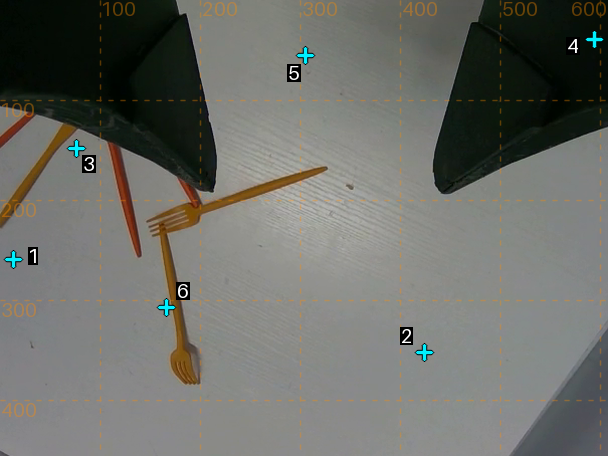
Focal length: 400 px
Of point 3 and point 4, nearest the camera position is point 4.
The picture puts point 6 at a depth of 40.9 cm.
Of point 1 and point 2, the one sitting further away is point 1.
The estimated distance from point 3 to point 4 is 42.8 cm.
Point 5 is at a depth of 33.2 cm.
